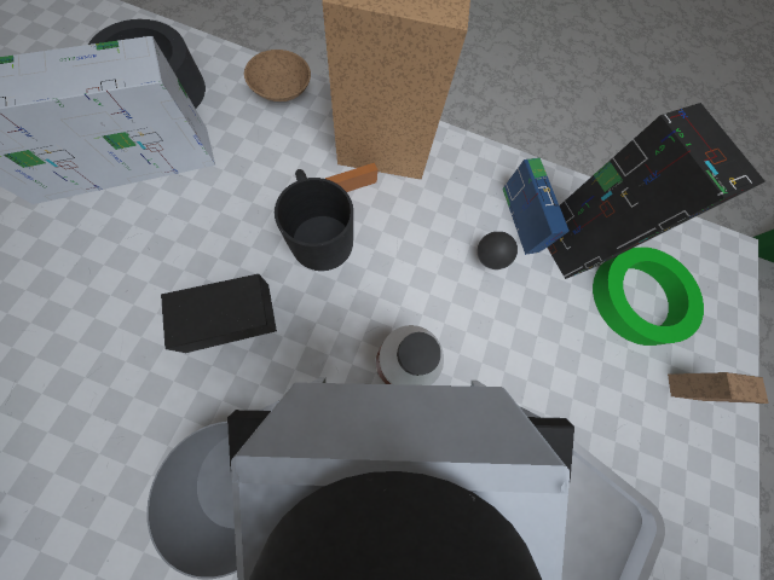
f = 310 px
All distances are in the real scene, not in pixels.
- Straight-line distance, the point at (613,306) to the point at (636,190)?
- 0.135 m
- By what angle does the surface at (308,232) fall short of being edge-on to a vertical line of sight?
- 90 deg
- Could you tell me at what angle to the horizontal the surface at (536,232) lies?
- 90 deg
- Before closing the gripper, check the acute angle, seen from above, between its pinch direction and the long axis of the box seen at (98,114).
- 21 deg
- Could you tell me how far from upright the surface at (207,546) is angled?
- 18 deg
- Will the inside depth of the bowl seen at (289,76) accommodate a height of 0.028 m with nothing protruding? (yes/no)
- no
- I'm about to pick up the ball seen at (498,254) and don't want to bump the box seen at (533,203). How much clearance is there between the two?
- 0.023 m
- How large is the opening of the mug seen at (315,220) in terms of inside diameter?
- 0.067 m
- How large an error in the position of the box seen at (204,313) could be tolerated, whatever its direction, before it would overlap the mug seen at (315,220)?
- 0.039 m
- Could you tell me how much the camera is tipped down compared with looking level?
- 72 deg
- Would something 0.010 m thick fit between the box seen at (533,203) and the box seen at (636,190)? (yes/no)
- no
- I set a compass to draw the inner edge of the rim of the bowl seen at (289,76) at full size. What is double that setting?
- 0.076 m
